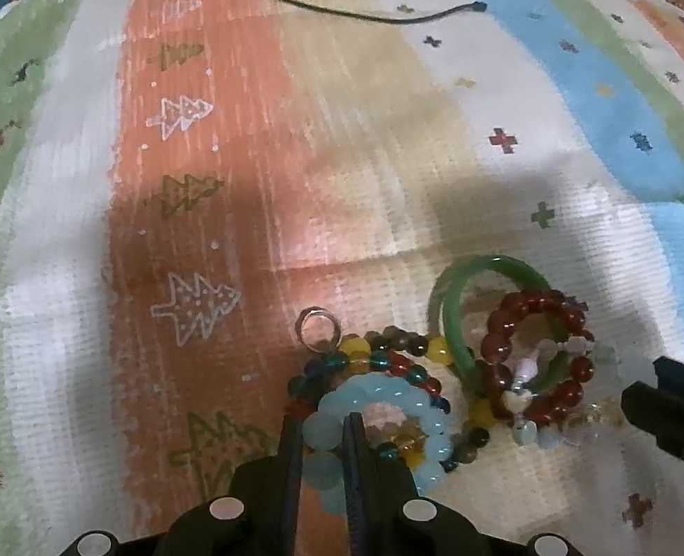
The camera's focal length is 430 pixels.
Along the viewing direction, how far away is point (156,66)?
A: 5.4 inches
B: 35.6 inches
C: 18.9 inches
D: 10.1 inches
D
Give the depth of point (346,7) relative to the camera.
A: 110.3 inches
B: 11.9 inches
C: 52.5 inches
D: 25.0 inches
B
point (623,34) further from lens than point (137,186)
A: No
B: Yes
B
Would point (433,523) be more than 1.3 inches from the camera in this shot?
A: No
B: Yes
B
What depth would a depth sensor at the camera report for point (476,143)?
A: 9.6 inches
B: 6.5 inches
A
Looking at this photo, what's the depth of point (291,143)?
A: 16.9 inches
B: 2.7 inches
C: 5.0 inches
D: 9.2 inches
D
